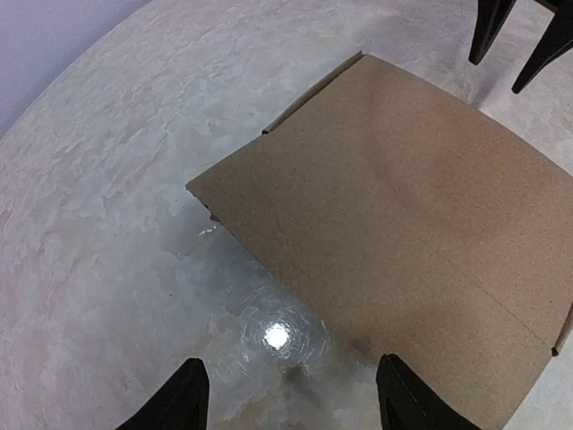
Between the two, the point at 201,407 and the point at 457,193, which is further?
the point at 457,193

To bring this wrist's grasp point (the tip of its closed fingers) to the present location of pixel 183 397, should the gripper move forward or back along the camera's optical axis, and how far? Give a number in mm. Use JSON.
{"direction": "back", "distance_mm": 22}

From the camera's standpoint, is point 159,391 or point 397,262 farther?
point 397,262

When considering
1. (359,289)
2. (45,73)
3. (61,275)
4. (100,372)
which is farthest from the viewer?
(45,73)

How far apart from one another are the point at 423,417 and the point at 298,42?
0.303 metres

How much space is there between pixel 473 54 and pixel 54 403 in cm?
39.4

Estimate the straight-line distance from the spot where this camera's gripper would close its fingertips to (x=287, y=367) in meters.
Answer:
0.075

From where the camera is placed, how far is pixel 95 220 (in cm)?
23.0

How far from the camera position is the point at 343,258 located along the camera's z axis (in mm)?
163

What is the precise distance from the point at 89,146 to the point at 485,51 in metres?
0.349

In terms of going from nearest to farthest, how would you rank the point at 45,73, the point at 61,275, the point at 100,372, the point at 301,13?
1. the point at 100,372
2. the point at 61,275
3. the point at 301,13
4. the point at 45,73

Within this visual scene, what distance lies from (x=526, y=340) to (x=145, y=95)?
368mm

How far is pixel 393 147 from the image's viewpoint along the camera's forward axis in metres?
0.194

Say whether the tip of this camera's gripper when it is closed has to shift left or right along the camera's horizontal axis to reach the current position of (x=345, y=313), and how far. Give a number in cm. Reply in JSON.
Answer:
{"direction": "right", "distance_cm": 2.7}

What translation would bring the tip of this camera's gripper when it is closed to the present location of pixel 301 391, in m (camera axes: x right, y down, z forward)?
(0.006, 0.045, 0.060)

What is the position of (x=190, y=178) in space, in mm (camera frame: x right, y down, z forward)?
(-72, -27, 227)

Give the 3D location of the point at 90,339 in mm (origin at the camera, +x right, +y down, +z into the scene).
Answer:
(-143, 90, 187)

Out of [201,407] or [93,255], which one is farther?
[93,255]

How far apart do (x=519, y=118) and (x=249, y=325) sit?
0.832 ft

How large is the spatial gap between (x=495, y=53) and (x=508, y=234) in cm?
19.7

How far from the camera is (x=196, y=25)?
12.91 inches

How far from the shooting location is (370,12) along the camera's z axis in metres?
0.281

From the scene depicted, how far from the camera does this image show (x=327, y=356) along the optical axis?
0.161 m

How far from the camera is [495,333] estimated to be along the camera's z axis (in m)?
0.134

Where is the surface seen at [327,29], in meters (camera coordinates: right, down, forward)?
(0.040, -0.186, 0.277)

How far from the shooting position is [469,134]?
19.2 centimetres

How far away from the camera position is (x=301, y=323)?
0.560ft
